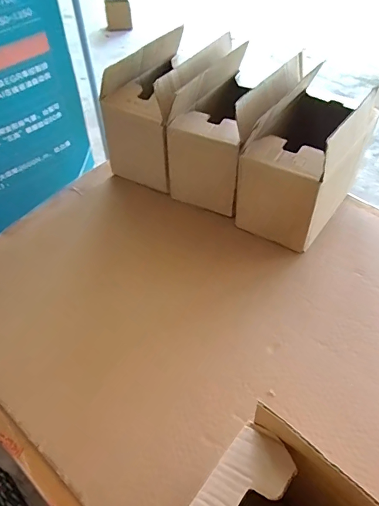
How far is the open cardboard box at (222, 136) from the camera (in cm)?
73.4
